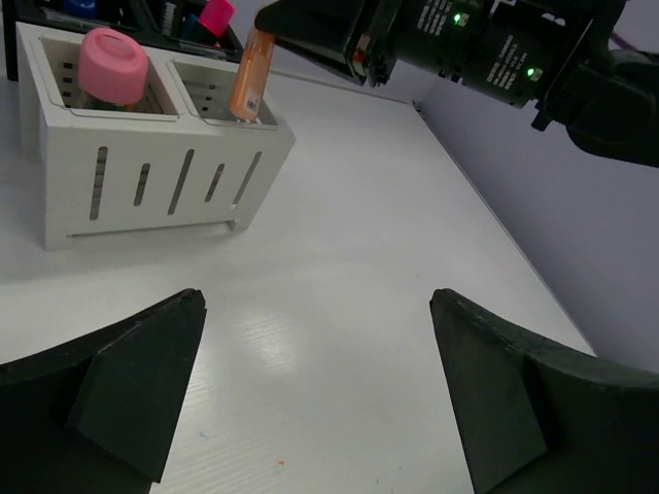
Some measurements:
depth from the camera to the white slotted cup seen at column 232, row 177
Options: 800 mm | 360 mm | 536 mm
360 mm
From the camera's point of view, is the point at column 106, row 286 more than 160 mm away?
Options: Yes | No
Yes
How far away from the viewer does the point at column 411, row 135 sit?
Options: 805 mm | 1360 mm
805 mm
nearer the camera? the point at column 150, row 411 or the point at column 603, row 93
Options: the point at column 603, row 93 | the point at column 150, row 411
the point at column 150, row 411
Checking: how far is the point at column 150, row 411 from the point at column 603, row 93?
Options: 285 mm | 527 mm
285 mm
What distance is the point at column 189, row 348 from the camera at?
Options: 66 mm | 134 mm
134 mm
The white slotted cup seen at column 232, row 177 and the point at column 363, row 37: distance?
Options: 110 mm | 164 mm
164 mm
